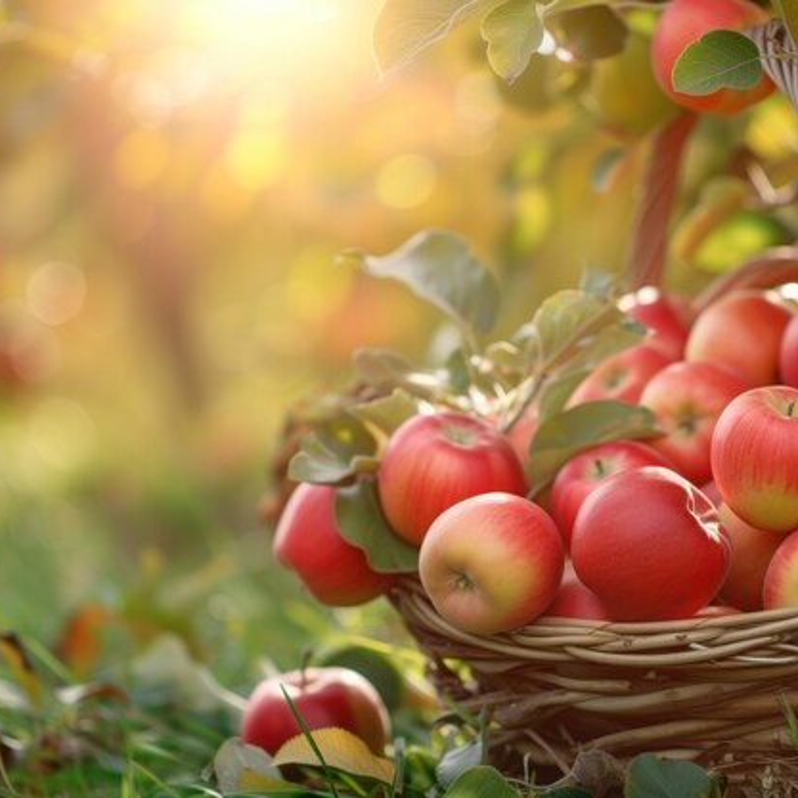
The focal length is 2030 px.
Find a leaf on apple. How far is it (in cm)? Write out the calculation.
Location: (441, 276)
Edges: (347, 251), (498, 307)
Span in pixels = √((498 − 347)² + (307 − 251)²) = 161 px
True span ≈ 8.3 cm
Distance = focal length × true span / span in pixels = 2030 × 8.3 / 161 = 104.7 cm
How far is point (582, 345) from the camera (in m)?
0.98
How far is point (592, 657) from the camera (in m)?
0.86
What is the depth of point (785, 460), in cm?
86.2
